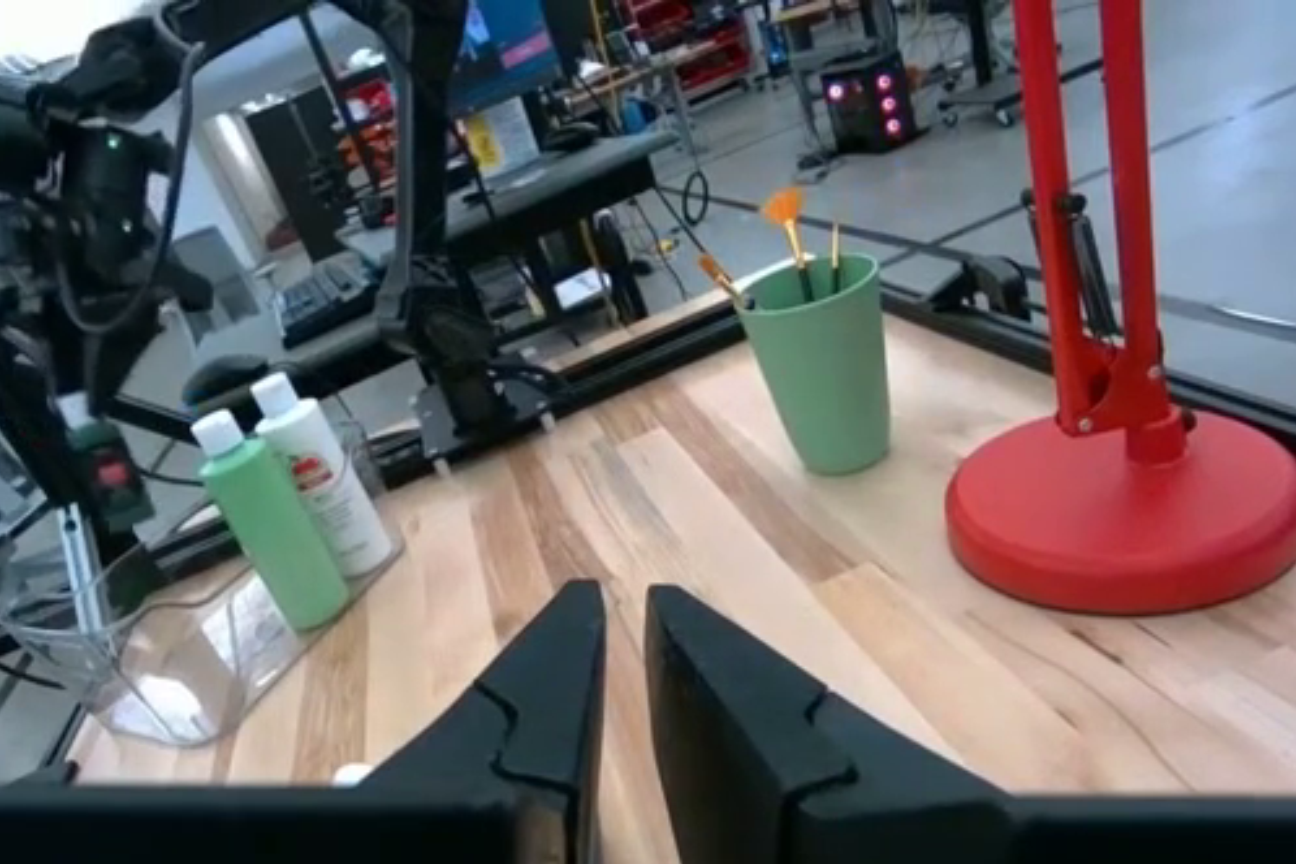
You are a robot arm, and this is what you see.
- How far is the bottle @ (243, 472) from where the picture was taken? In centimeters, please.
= 56.6
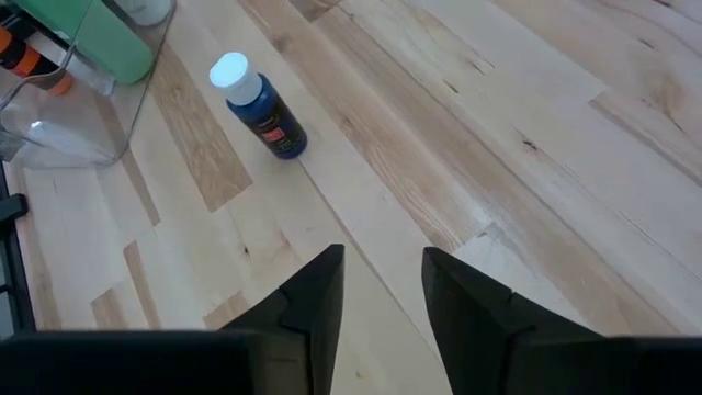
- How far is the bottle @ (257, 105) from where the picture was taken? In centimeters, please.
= 24.0
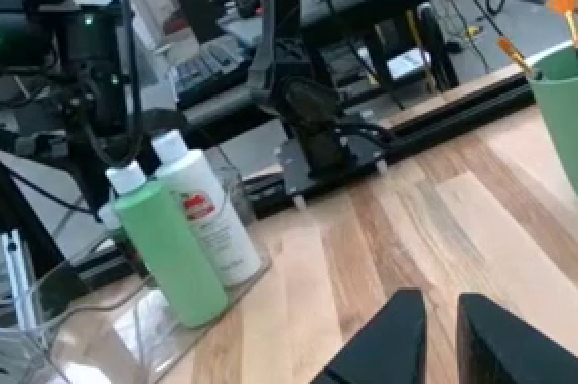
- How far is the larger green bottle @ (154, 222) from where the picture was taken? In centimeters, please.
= 57.2
